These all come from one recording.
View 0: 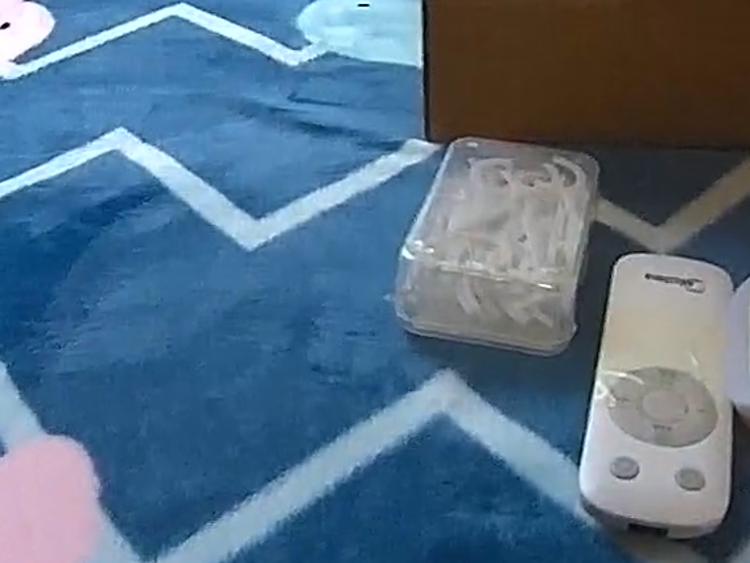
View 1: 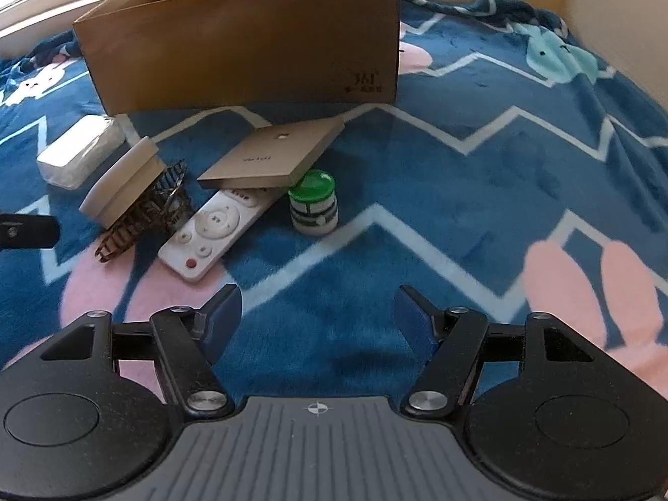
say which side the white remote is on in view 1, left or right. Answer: Left
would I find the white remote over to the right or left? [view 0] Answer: Right
